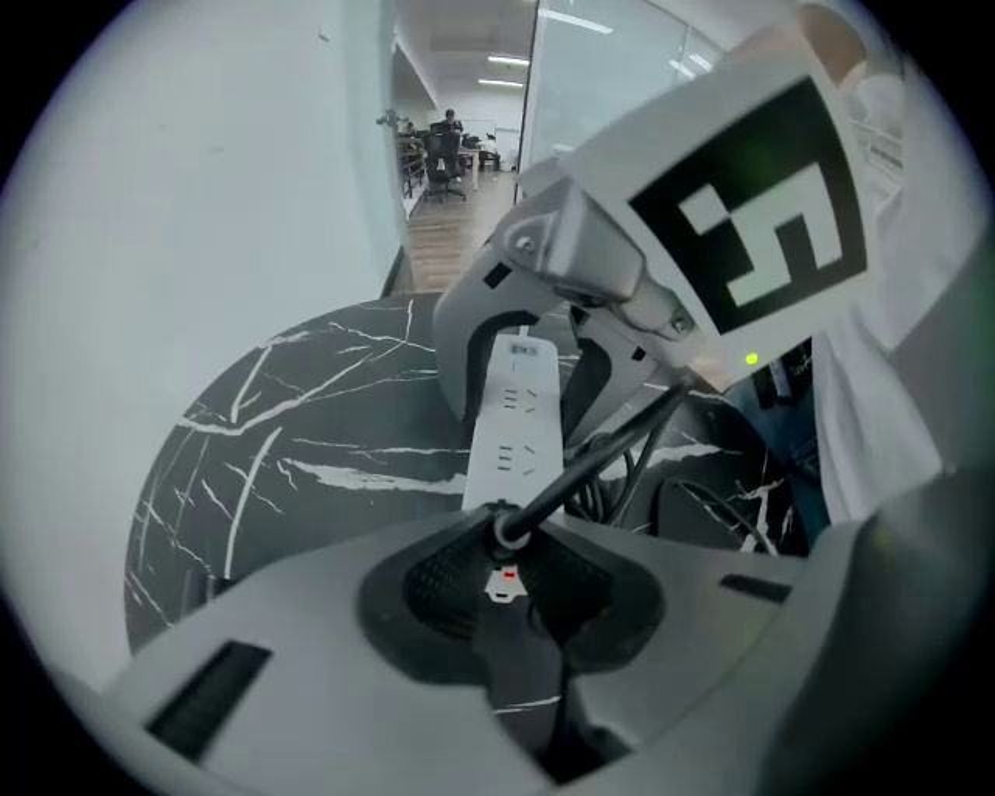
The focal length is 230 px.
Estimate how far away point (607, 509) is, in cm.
14.0
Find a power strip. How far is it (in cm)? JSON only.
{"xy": [516, 454], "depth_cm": 13.1}
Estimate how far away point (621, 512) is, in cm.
11.7
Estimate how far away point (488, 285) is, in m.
0.104
